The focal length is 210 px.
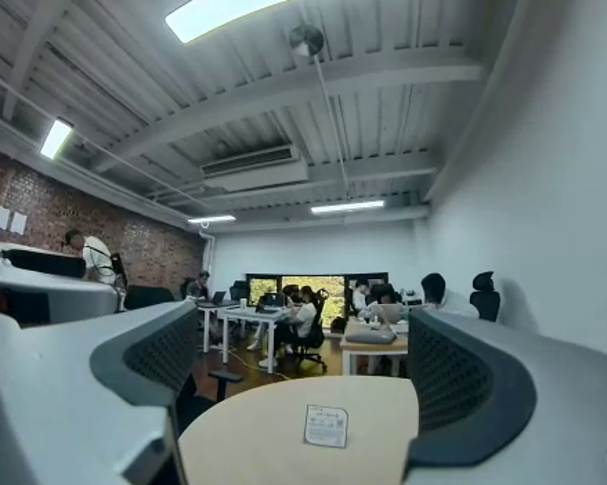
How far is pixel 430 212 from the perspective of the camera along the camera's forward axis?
3.343 m

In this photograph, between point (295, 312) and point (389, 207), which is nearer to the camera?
point (295, 312)

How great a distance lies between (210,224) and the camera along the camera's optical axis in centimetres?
504.1

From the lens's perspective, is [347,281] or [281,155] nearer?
[281,155]

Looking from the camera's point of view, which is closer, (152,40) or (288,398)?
(288,398)

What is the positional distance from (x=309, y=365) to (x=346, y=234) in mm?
2691

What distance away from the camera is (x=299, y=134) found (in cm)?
231.7

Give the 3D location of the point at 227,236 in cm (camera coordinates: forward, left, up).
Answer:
(531.8, 198.8, 11.3)

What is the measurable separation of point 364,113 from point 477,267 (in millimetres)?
2099

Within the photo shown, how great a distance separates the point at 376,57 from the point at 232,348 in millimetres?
4161

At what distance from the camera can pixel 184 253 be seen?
488.3 cm

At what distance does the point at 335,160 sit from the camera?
9.397 feet

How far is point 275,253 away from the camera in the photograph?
16.168ft

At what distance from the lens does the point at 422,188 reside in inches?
134.37

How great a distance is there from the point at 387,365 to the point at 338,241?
2662mm

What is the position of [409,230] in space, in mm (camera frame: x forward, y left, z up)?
(4108, -2211, 213)

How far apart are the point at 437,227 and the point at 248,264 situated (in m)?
4.132

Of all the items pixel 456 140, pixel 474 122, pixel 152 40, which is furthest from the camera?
pixel 456 140

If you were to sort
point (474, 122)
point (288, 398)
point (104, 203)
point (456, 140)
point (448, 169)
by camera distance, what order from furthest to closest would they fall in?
point (104, 203), point (448, 169), point (456, 140), point (474, 122), point (288, 398)

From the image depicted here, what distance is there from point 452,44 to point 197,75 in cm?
223.4

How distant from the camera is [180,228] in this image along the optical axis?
478.7 centimetres

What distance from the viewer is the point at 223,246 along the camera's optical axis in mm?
5334

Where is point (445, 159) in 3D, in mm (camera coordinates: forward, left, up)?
(2132, -1742, 950)
